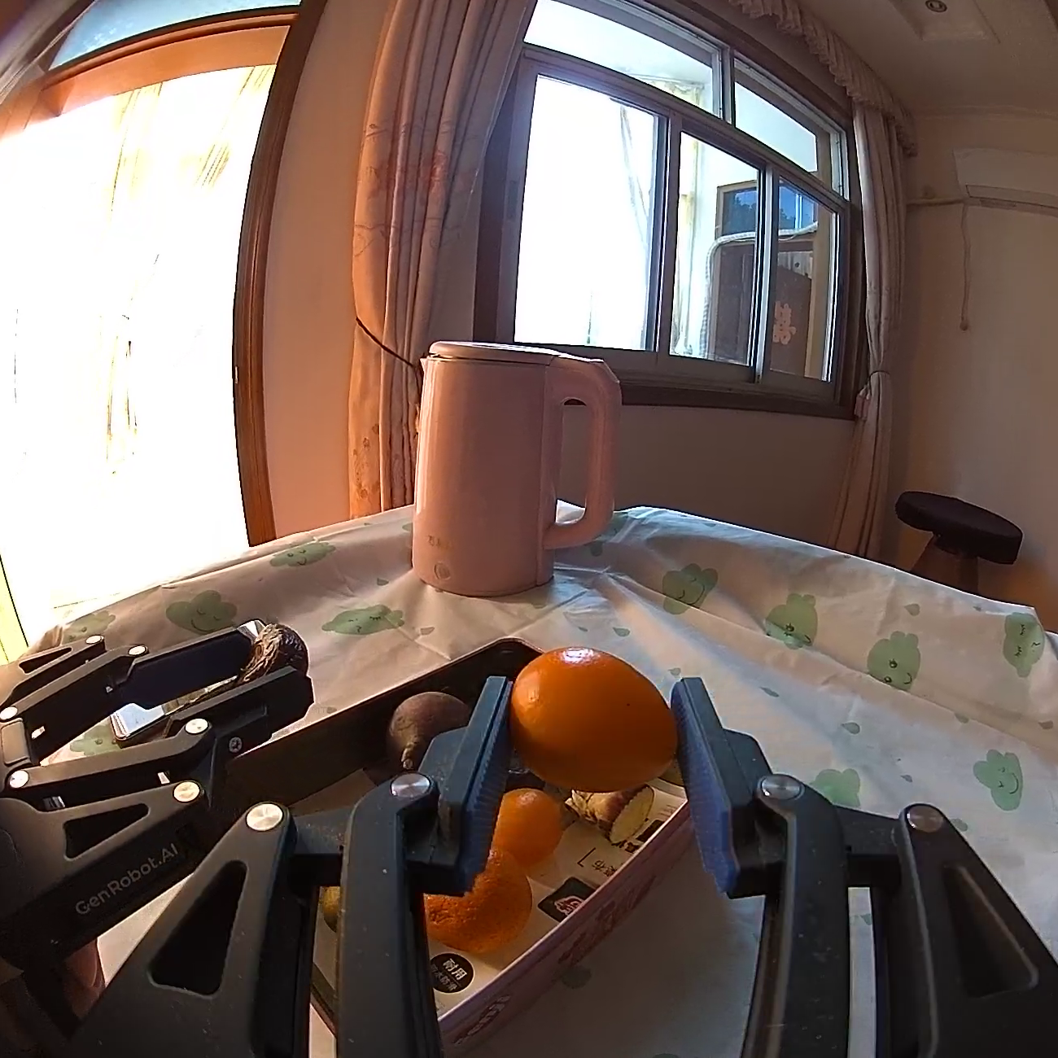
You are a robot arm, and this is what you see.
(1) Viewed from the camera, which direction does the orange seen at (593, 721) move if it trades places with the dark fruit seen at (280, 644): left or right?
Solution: Left.
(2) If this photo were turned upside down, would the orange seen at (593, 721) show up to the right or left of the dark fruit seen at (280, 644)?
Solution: Left.
